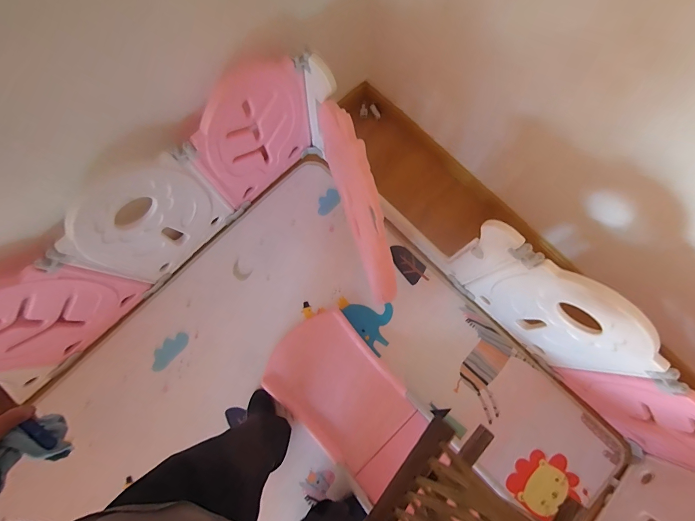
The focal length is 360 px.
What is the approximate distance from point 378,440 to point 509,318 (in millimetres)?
587

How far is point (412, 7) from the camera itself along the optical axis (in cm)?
111.1

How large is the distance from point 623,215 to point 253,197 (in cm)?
120.1

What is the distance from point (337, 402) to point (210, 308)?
0.557m

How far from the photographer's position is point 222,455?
69.9 centimetres

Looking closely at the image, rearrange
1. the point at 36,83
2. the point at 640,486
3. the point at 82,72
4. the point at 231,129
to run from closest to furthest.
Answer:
the point at 36,83 → the point at 82,72 → the point at 231,129 → the point at 640,486

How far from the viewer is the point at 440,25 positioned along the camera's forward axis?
3.685ft

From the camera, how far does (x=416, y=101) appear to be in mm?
1331

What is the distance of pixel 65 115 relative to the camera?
1.792ft

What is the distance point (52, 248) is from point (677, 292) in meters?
1.624

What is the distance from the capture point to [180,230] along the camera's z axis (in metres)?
1.141

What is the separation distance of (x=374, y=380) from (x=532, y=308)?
0.561 metres

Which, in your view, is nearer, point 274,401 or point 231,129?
point 231,129

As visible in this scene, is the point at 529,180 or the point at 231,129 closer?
the point at 231,129

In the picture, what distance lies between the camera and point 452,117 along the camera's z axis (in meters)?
1.266

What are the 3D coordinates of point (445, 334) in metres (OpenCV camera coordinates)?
(0.352, 0.266, 1.289)

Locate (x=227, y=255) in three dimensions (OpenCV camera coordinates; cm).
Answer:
(-44.2, -1.8, 131.7)

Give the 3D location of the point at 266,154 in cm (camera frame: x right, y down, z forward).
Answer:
(-27.1, -35.7, 120.6)

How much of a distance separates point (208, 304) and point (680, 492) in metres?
1.526

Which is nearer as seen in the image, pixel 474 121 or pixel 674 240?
pixel 674 240

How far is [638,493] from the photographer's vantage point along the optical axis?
1.090 metres

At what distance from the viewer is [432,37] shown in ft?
3.772

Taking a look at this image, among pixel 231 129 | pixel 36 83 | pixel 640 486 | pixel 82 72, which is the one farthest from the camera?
pixel 640 486
